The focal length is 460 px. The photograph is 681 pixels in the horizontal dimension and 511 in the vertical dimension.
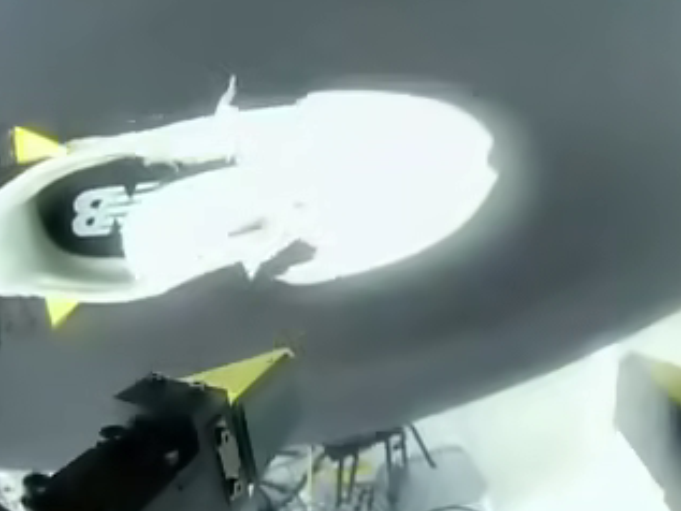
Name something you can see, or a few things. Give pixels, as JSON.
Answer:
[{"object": "shoe", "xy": [265, 202]}]

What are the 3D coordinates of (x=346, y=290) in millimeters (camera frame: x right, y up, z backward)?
(4, -23, -301)

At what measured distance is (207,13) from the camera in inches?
10.01

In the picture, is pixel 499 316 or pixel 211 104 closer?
pixel 211 104

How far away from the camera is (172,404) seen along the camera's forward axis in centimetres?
8.1

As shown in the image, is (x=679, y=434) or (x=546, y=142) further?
(x=546, y=142)

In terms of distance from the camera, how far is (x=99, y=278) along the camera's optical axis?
22.3 centimetres

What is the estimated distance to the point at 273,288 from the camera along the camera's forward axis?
29.6 centimetres

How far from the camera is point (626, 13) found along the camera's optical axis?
0.278 metres

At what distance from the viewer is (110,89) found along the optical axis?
257 mm

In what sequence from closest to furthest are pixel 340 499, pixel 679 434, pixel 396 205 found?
pixel 679 434 → pixel 396 205 → pixel 340 499

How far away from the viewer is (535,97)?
0.940ft

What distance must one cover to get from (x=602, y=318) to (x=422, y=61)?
0.836ft

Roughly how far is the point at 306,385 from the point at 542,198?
217mm

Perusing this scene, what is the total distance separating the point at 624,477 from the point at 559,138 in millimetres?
1702

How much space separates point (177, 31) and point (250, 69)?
58mm

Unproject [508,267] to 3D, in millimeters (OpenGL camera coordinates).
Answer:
(119, -10, -310)

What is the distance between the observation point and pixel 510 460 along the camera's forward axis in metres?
1.249
